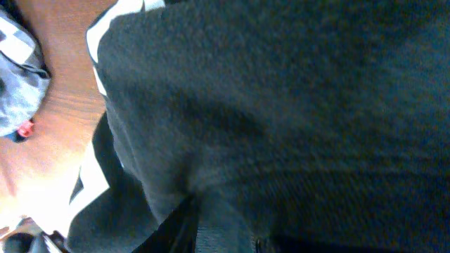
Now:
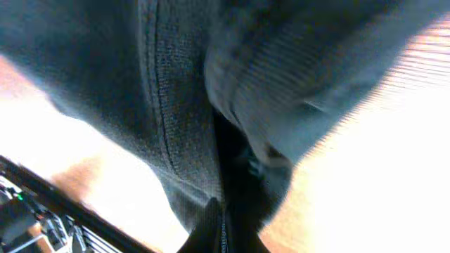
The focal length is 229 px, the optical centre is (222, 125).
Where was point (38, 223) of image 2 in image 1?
out of view
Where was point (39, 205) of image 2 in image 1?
out of view
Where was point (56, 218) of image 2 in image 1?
out of view
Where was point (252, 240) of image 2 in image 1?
on the gripper
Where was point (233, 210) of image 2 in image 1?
on the gripper
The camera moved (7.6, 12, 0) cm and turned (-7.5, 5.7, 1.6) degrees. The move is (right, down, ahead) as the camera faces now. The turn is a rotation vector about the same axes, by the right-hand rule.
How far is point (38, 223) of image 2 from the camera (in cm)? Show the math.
Match in image 1: out of view, so can't triangulate
Depth ≈ 40.8 cm
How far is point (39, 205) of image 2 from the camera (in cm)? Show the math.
Match in image 1: out of view, so can't triangulate
Depth ≈ 38.6 cm
